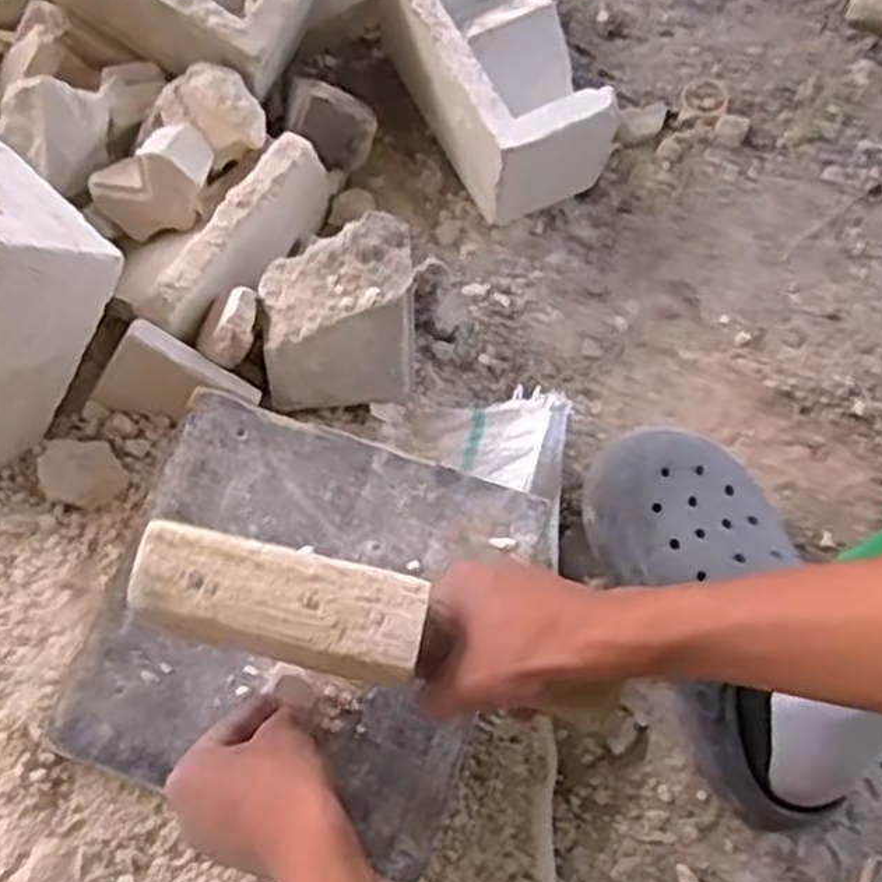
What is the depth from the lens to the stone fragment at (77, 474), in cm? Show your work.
Edge pixels: (36, 474), (129, 474)
Actual size parallel to the image plane: about 6.4 cm
Size in the image = 129 - 36 = 93 px
Focal length: about 980 px
Distance = focal length * actual size / size in the image = 980 * 6.4 / 93 = 67.4 cm
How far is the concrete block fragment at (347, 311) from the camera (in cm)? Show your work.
Edge pixels: (368, 212), (367, 404)
Actual size parallel to the image plane: about 13.7 cm
Size in the image = sqrt((368 - 367)^2 + (404 - 212)^2) = 192 px
Distance = focal length * actual size / size in the image = 980 * 13.7 / 192 = 69.9 cm
